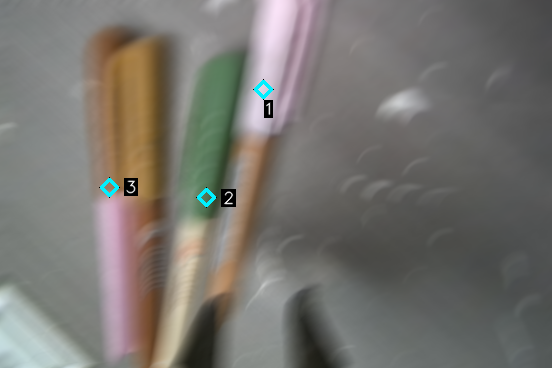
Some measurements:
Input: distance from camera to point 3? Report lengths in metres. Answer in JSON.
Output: {"estimate_m": 0.116}
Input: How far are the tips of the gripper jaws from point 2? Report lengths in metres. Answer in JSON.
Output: {"estimate_m": 0.040}
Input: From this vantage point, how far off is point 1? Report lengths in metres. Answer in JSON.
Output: {"estimate_m": 0.096}
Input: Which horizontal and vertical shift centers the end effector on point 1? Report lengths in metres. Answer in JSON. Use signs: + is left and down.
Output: {"left_m": -0.002, "down_m": -0.059}
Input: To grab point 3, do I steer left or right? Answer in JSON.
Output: {"estimate": "left"}
